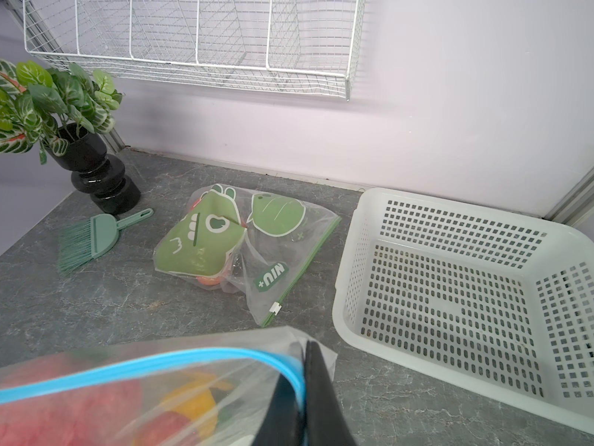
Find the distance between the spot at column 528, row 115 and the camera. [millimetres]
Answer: It's 397 millimetres away.
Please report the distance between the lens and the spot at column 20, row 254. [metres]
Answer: I'd estimate 0.560 metres.
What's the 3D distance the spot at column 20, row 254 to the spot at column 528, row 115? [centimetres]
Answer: It comes to 102.6 centimetres.
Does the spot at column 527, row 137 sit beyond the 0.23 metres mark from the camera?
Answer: yes
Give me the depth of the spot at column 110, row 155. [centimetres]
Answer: Around 57.8 centimetres.
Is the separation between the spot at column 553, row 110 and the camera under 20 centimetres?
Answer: no
